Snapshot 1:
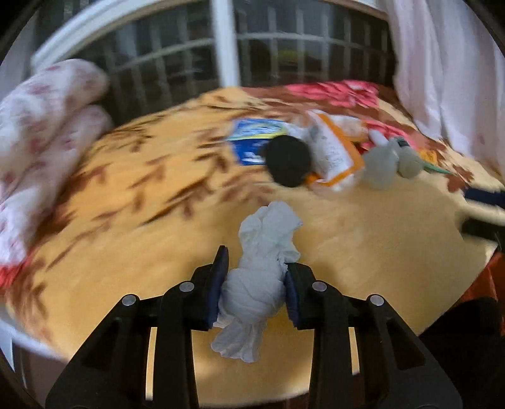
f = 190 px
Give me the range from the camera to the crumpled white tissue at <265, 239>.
around 10.2 centimeters
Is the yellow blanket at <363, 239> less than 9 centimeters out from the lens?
no
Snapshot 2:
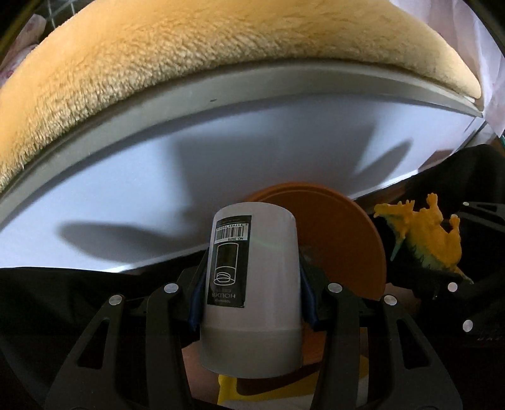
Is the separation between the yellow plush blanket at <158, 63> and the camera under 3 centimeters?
no
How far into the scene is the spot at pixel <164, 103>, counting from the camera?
around 7.9 centimeters
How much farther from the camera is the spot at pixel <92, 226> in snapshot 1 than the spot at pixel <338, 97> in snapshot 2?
6.2 centimeters
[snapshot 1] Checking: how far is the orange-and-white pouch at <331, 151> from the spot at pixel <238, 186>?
around 12.5 centimeters
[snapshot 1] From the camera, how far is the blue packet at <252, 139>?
around 25.4 centimeters
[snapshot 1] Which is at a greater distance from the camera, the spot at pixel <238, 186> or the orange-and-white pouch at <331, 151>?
the spot at pixel <238, 186>
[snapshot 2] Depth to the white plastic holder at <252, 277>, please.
around 7.1 centimeters
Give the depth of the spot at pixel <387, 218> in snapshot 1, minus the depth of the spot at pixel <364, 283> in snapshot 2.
-7.2 centimeters
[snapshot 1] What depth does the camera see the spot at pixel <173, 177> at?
around 26.8 centimeters
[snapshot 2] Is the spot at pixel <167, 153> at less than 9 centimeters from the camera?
no
